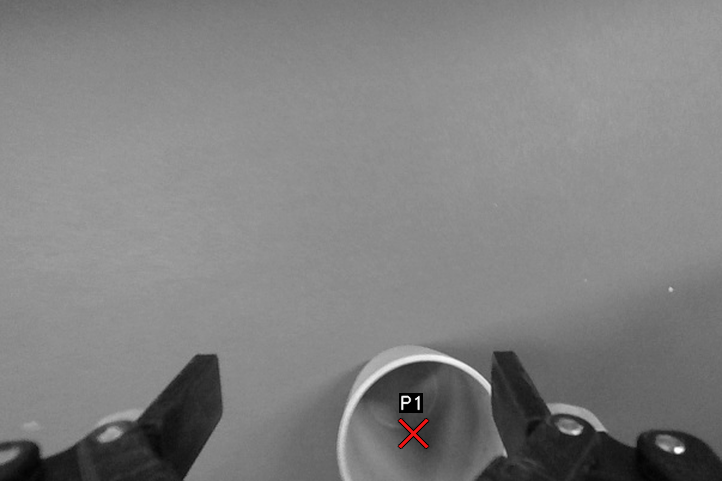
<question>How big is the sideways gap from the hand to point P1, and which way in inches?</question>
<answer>Right: 1.1 inches</answer>
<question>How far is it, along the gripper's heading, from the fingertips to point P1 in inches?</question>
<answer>5.1 inches</answer>
